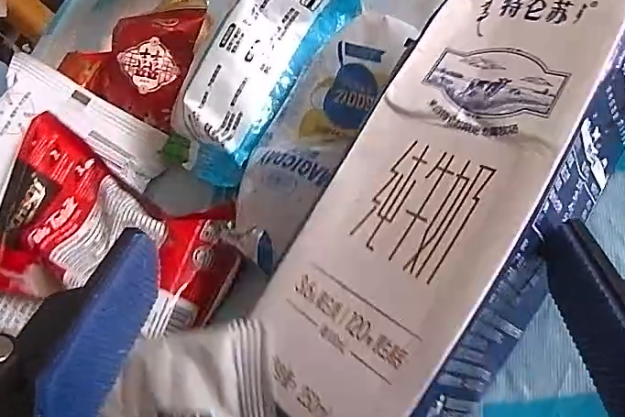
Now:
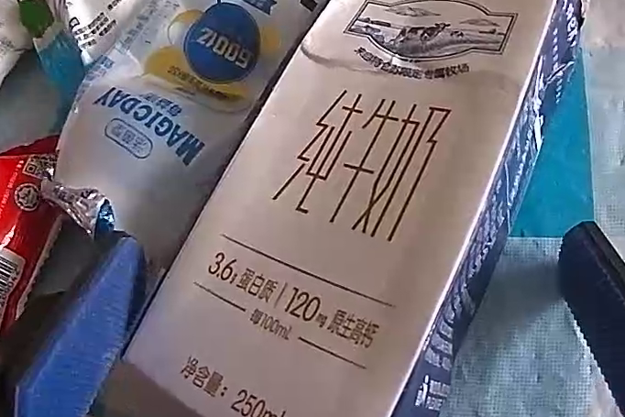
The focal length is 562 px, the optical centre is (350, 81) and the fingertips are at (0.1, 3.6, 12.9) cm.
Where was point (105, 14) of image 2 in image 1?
[231, 111]
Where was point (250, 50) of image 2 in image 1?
[372, 97]
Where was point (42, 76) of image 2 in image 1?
[198, 181]
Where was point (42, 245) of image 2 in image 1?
[217, 291]
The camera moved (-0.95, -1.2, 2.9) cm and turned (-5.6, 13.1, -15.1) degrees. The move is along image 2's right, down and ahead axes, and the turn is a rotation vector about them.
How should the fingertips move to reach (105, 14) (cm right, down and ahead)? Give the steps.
In image 1: (231, 111)
Lens distortion: too large to triangulate
Estimated depth ≈ 16.1 cm
Right of the camera ≈ -7.6 cm
Down from the camera ≈ -2.1 cm
From the fingertips = (right, down, depth) - fingertips = (-7.6, -2.1, 16.1) - (0.1, 3.6, 12.9) = (-7.7, -5.7, 3.2) cm
If I closed now, would that point be between the fingertips? no
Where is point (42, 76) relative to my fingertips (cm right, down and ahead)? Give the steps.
In image 1: (198, 181)
Lens distortion: too large to triangulate
Estimated depth ≈ 18.8 cm
Right of the camera ≈ -11.6 cm
Down from the camera ≈ -0.2 cm
From the fingertips = (right, down, depth) - fingertips = (-11.6, -0.2, 18.8) - (0.1, 3.6, 12.9) = (-11.7, -3.8, 5.9) cm
If I closed now, would that point be between the fingertips? no
